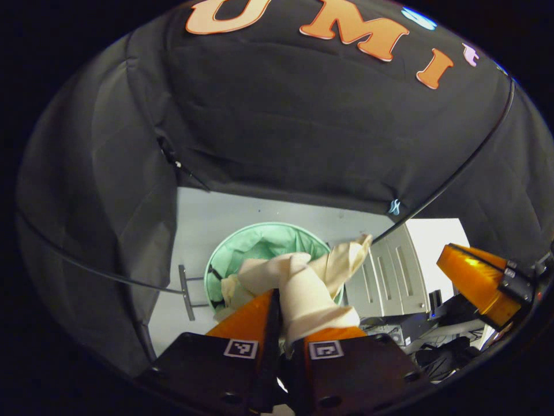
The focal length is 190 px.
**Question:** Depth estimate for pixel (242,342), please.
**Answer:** 63mm

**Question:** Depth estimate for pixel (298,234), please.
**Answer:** 544mm

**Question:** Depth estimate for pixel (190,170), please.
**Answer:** 911mm

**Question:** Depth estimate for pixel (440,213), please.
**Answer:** 829mm

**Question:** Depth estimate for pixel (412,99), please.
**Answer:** 450mm

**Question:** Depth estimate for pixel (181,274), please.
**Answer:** 762mm

